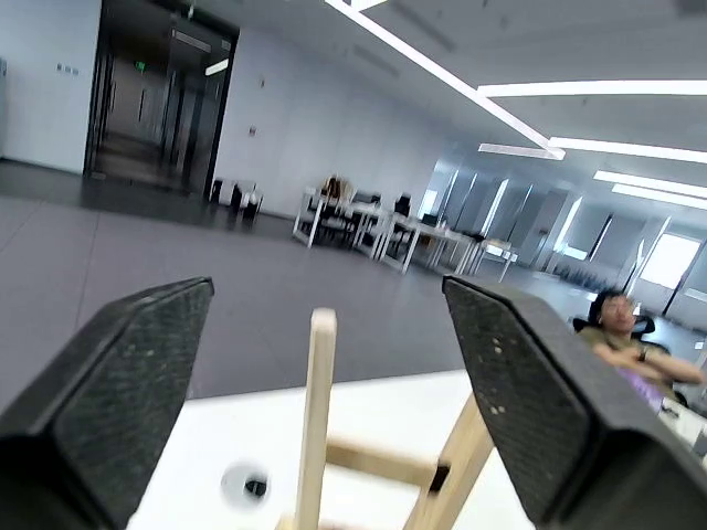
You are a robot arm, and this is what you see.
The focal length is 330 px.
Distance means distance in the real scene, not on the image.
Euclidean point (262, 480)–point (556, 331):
16 inches.
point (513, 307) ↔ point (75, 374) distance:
3 inches.
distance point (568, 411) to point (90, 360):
4 inches.
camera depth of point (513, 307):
3 inches.
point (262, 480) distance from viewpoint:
15 inches.
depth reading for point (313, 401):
6 inches.
